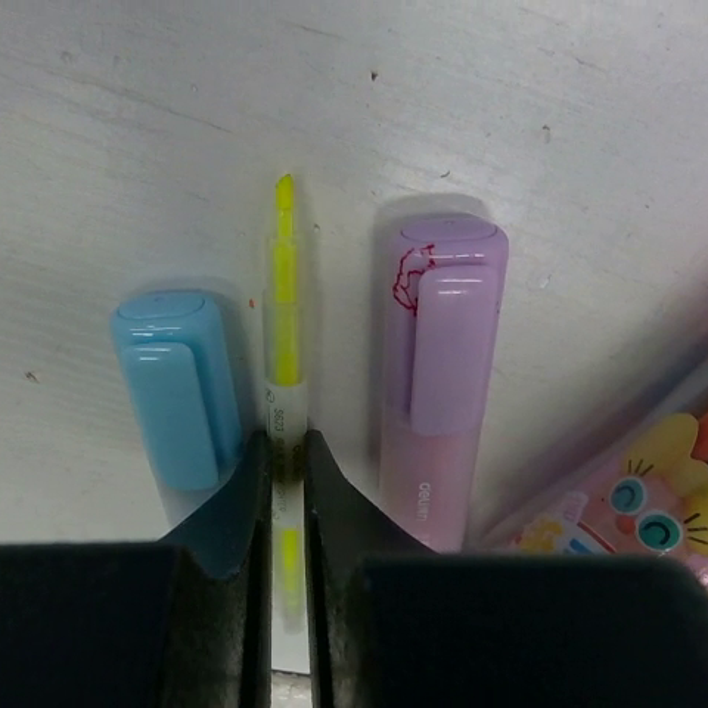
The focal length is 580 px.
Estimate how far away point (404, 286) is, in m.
0.113
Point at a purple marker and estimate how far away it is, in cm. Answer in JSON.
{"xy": [443, 369], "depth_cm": 12.0}
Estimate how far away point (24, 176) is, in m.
0.111
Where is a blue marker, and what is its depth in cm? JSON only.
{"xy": [174, 384], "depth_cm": 12.2}
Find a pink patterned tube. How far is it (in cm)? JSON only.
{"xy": [654, 516], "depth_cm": 11.8}
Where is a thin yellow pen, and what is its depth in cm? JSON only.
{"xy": [282, 280], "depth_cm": 12.0}
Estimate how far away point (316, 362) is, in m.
0.136
